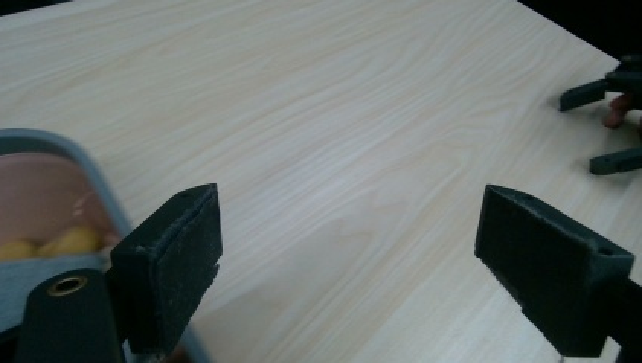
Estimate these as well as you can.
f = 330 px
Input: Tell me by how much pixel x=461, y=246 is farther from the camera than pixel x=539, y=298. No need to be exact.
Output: 7 in.
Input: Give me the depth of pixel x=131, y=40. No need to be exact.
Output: 12 in.
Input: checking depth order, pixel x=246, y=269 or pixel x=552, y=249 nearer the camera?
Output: Pixel x=552, y=249.
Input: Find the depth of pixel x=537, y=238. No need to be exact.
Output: 3 in.
